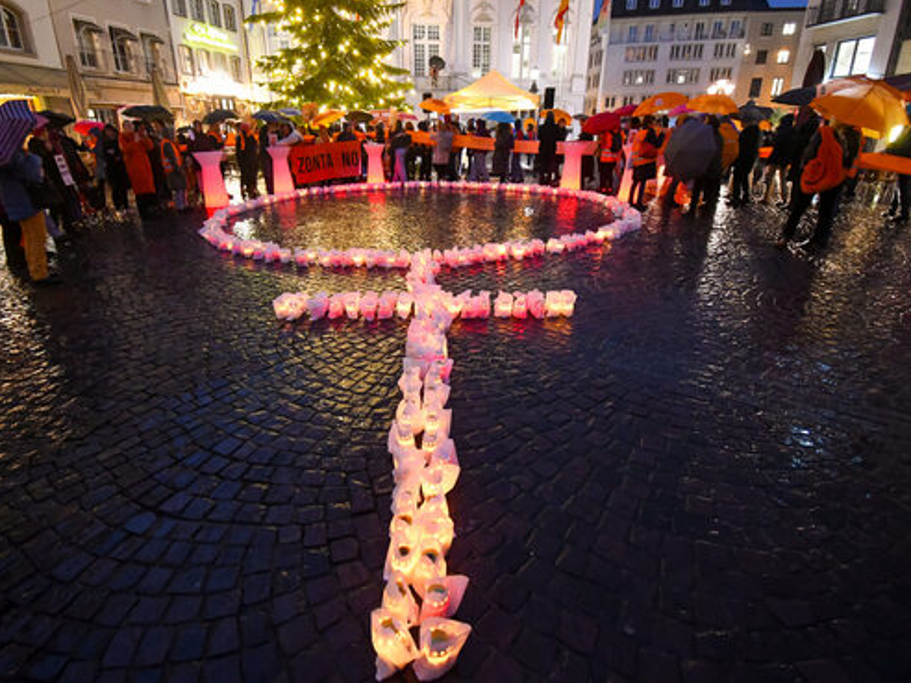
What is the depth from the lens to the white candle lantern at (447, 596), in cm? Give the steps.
Edge pixels: (421, 616), (467, 577)
Real span across the view ≈ 24.7 cm
Span in pixels = √((467 - 421)² + (616 - 577)²) = 60 px
Focal length ≈ 520 px
Depth = focal length · real span / span in pixels = 520 · 24.7 / 60 = 214.1 cm
